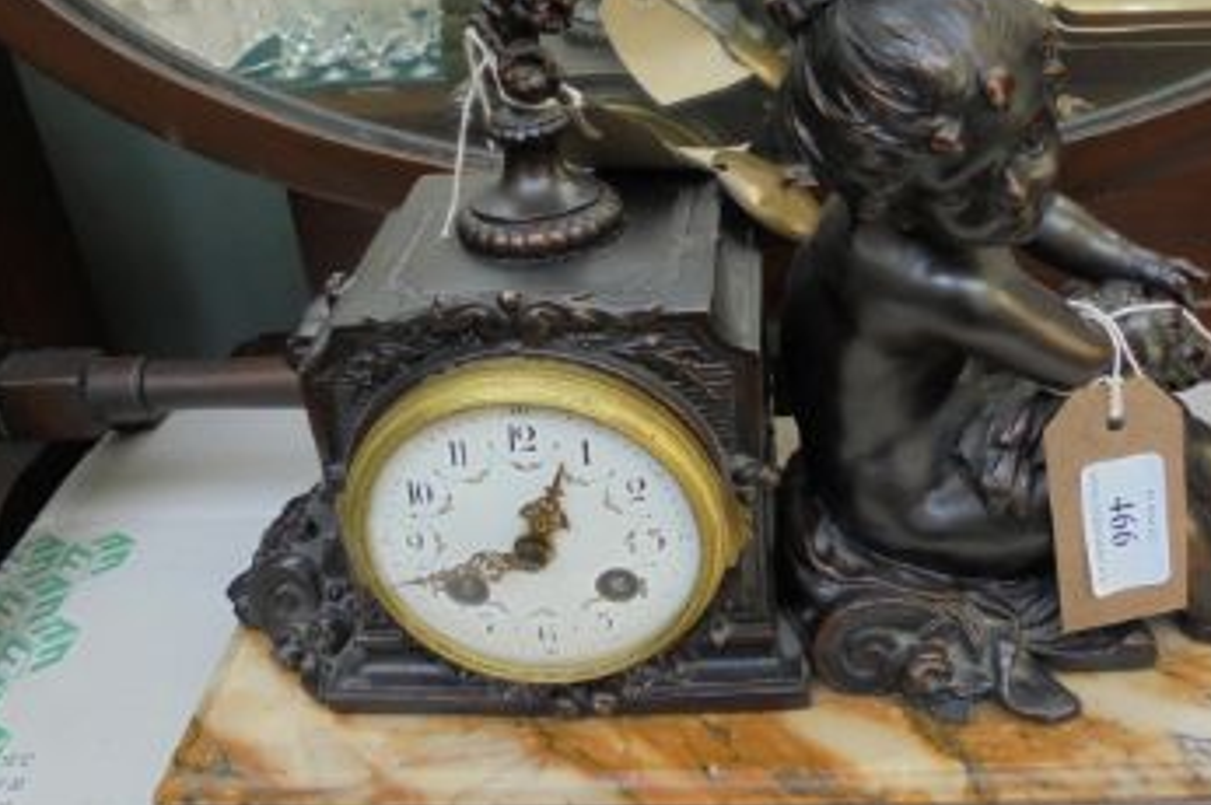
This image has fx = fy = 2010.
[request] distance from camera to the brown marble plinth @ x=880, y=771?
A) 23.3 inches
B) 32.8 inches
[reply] A
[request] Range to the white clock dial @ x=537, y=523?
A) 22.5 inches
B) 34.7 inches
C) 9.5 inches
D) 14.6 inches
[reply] A
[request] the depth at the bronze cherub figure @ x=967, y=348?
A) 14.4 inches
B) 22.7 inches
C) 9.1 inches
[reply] B
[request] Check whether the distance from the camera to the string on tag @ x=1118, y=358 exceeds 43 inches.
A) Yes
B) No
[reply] B
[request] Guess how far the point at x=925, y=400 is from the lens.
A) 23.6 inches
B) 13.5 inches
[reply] A
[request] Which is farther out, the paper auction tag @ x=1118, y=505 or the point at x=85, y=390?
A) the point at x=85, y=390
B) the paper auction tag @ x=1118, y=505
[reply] A
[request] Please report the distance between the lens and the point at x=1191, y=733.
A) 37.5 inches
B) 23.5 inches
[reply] B
